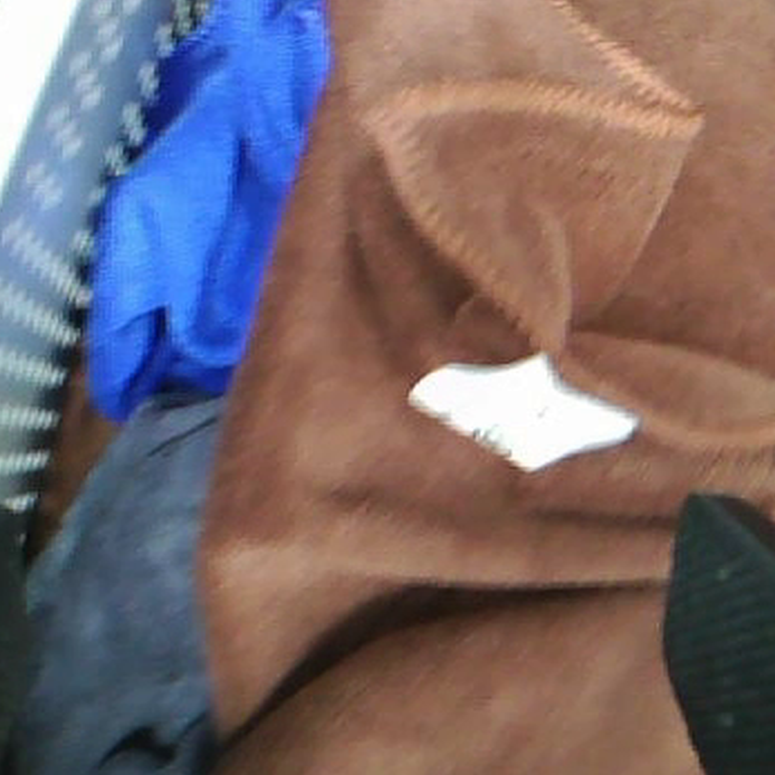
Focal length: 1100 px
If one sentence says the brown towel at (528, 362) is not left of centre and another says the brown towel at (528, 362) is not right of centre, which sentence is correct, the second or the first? The first.
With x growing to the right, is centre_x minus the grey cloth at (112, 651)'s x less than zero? No.
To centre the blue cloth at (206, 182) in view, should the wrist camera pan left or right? Left.
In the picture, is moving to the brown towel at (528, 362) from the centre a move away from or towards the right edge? Towards.
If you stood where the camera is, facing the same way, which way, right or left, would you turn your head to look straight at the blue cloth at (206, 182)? Left.
